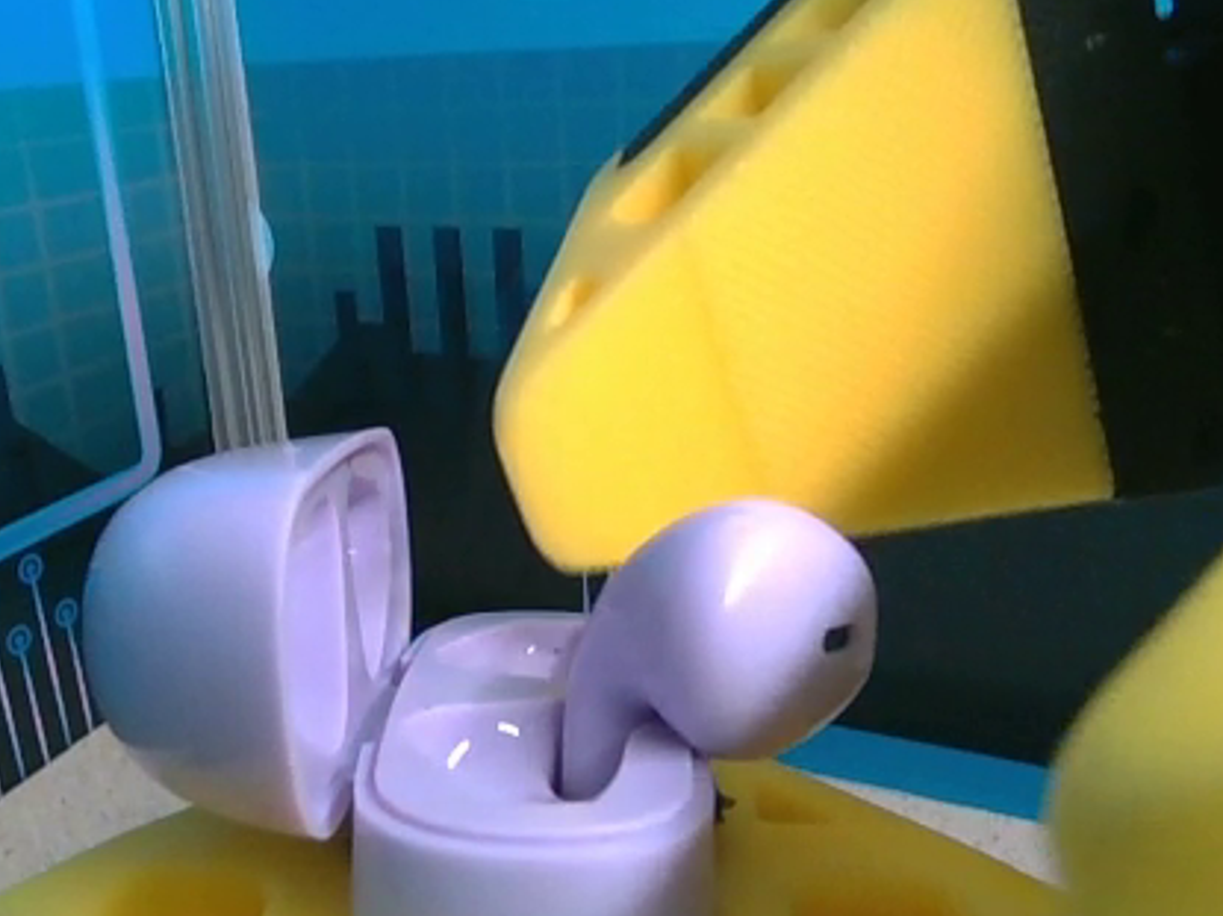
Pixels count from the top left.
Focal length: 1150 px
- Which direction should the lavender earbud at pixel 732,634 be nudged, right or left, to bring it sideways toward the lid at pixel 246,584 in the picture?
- left
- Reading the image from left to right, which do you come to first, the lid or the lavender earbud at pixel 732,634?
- the lid
